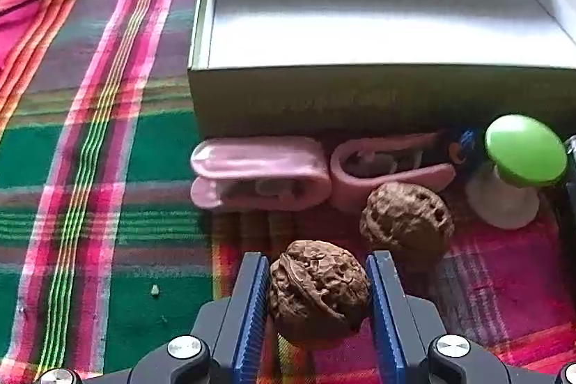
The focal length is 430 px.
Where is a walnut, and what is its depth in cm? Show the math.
Position in the image: (317, 286)
Edge pixels: (319, 240), (319, 348)
Span in pixels = 348 - 240 = 108 px
Physical span ≈ 2.8 cm
Depth = focal length * physical span / span in pixels = 430 * 2.8 / 108 = 11.1 cm
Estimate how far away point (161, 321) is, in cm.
12.4
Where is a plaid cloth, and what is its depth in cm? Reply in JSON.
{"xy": [8, 214], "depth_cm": 14.3}
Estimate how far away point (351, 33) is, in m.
0.228
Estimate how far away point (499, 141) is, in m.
0.144
